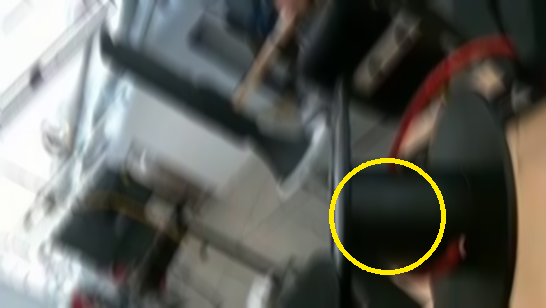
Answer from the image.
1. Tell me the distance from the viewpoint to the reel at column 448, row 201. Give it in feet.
0.4
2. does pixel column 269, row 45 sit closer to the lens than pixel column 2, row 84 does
yes
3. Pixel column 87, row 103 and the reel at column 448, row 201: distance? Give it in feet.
16.6
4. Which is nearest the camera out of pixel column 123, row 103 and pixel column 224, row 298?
pixel column 224, row 298
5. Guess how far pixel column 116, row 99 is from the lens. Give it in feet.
15.9
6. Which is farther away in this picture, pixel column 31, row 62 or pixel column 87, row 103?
pixel column 87, row 103
